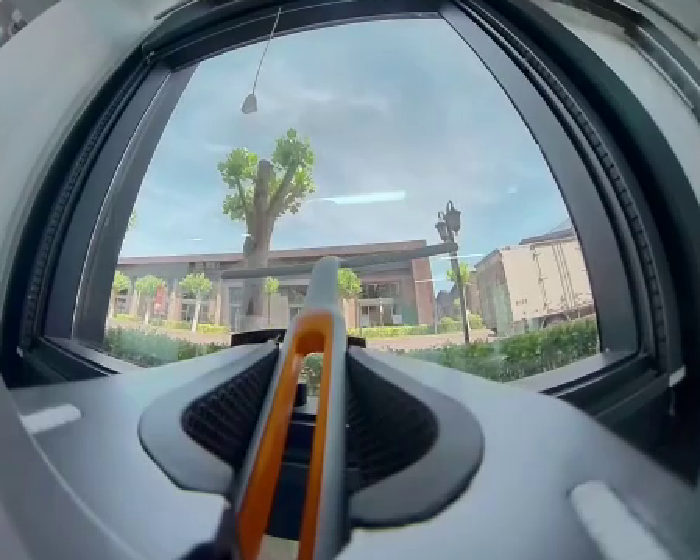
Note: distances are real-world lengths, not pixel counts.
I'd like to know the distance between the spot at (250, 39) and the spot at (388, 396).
72.2 cm
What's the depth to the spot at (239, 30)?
32.0 cm
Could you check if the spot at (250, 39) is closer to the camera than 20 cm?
no
